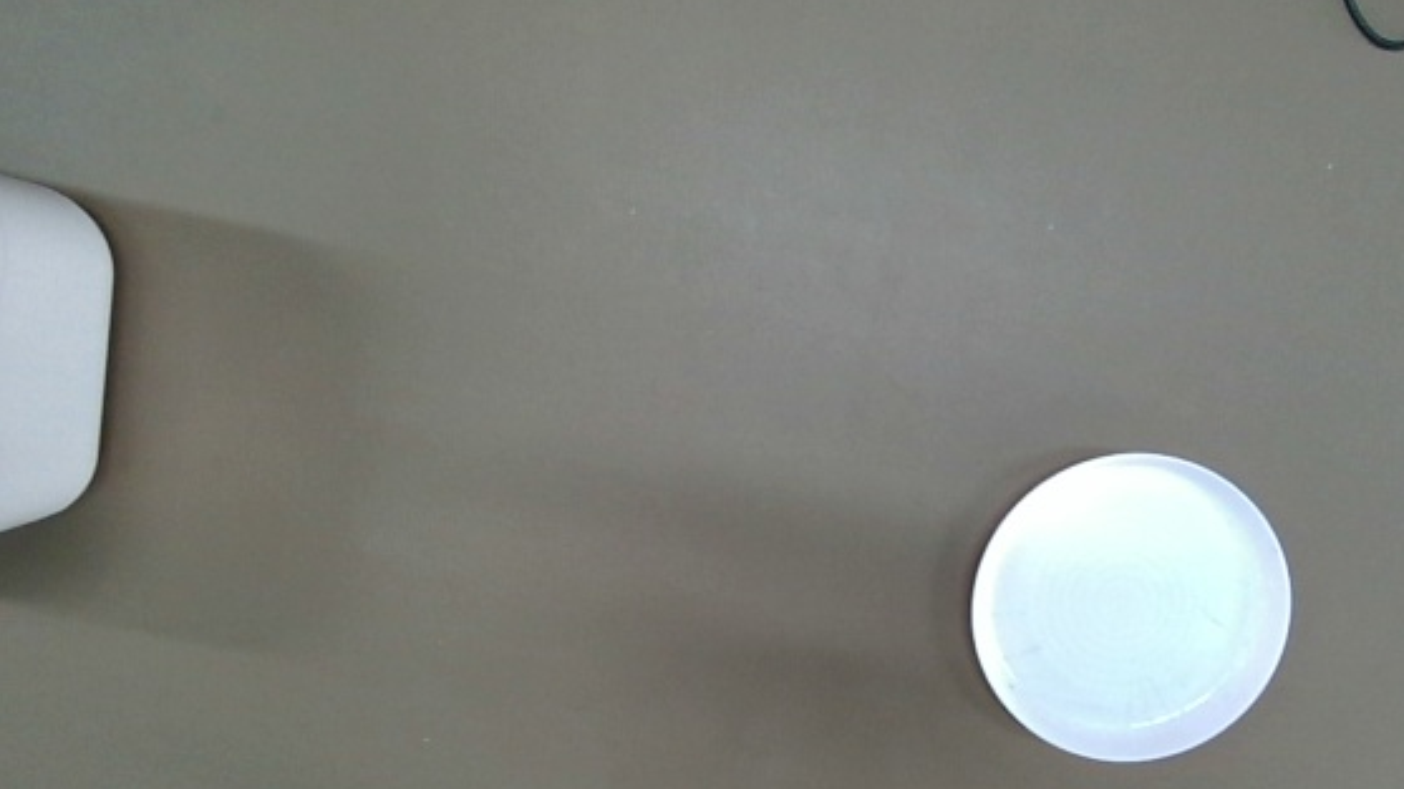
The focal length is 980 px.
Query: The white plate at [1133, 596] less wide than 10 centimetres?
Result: No
